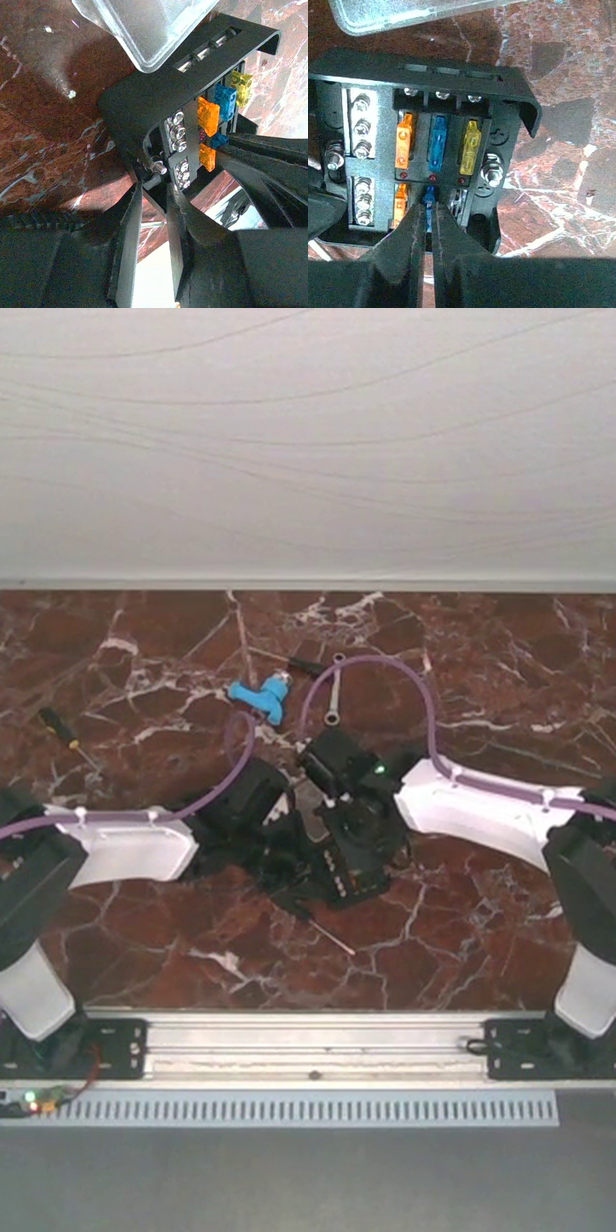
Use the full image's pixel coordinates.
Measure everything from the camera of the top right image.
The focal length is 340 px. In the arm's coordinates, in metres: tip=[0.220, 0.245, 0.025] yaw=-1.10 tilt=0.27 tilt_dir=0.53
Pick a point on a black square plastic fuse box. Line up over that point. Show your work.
Black square plastic fuse box: pixel (421, 86)
Spot straight below the gripper: (421, 169)
Gap right in the image ≈ 0.003 m
Gap up in the image ≈ 0.057 m
Image right, in the arm's axes = (cos(yaw), sin(yaw)) = (cos(-1.10), sin(-1.10)) = (0.454, -0.891)
Image up, in the arm's axes = (-sin(yaw), cos(yaw)) = (0.891, 0.454)
Move = gap right · image right + gap up · image up = 0.003 · (0.454, -0.891) + 0.057 · (0.891, 0.454) = (0.052, 0.023) m
Goal = tip + move = (0.220, 0.245) + (0.052, 0.023) = (0.272, 0.268) m
Length of the move = √(0.052² + 0.023²) = 0.057 m
Lined up to begin with (within 0.02 m)? 0.057 ≥ 0.02, so no
